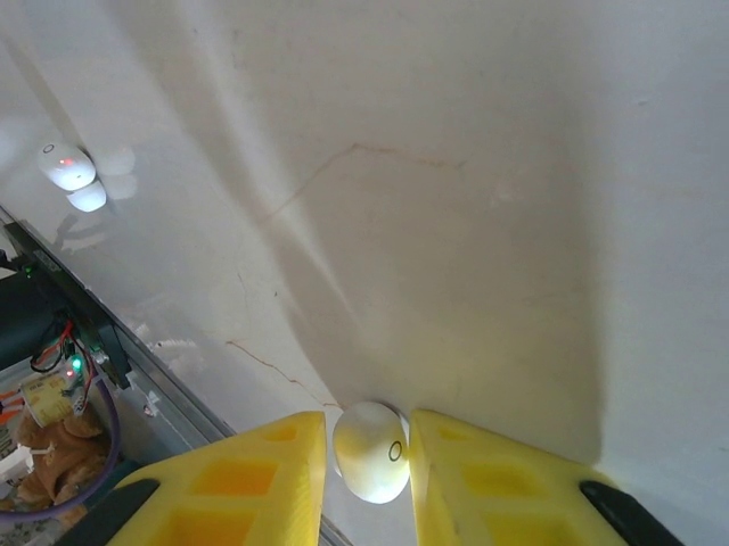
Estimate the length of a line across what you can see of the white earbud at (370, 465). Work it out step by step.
Real size ≈ 2.0 cm
Endpoints: (368, 401), (372, 501)
Apparent size = √((372 - 368)² + (501 - 401)²) = 100 px
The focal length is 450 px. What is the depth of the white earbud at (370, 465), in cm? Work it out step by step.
Distance = focal length · real size / apparent size = 450 · 2.0 / 100 = 9.0 cm
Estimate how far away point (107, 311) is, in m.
0.283
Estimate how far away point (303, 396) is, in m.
0.127
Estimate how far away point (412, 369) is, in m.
0.085
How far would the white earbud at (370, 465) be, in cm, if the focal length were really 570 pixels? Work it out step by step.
Distance = focal length · real size / apparent size = 570 · 2.0 / 100 = 11.4 cm
